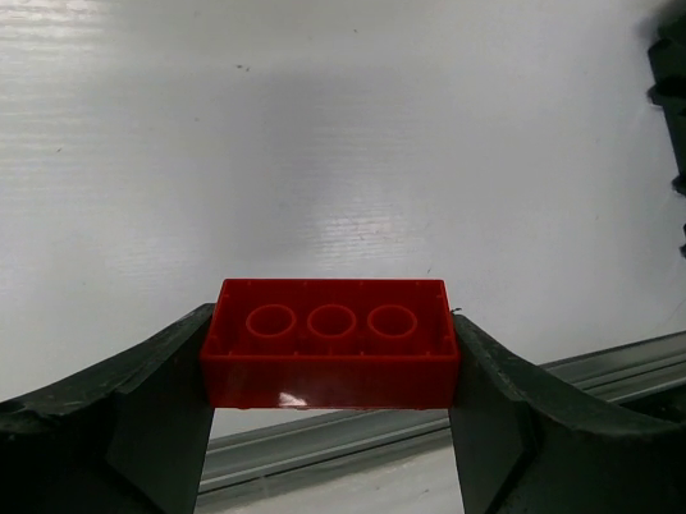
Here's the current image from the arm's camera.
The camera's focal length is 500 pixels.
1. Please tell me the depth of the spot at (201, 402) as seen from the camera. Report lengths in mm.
About 124 mm
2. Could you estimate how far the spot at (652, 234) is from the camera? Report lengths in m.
About 0.411 m
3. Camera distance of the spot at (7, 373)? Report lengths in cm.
About 27.3 cm
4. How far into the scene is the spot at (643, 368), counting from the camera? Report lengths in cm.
About 51.4 cm
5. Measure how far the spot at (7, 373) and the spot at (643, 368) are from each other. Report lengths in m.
About 0.554 m
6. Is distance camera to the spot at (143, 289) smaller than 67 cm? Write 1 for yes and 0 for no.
1
